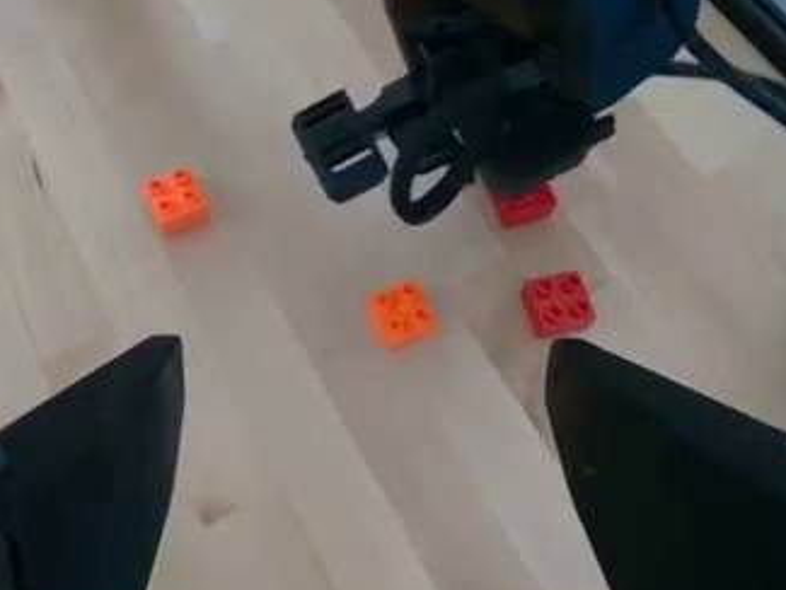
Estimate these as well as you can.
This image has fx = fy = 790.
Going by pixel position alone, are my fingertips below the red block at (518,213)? yes
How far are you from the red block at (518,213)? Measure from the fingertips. 39.8 cm
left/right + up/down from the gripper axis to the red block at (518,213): 12.3 cm to the right and 10.2 cm down
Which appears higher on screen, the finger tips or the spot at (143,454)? the finger tips
